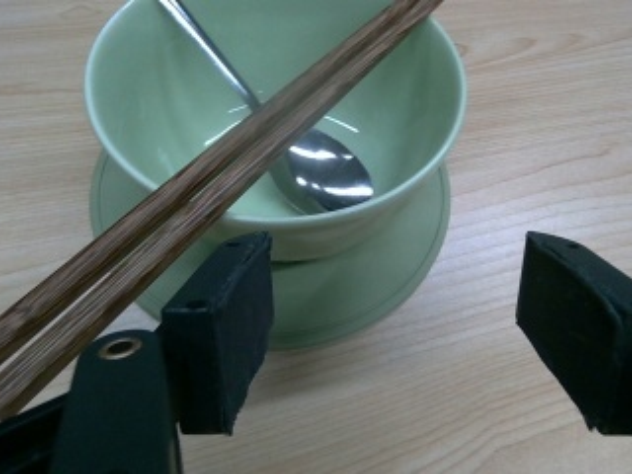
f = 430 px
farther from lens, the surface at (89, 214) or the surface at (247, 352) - the surface at (89, 214)
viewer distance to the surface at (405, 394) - 15.9 cm
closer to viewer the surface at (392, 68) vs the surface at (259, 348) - the surface at (259, 348)
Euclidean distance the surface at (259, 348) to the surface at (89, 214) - 13.8 cm
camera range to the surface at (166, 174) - 17.0 cm
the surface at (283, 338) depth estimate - 16.5 cm
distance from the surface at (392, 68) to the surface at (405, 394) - 13.0 cm
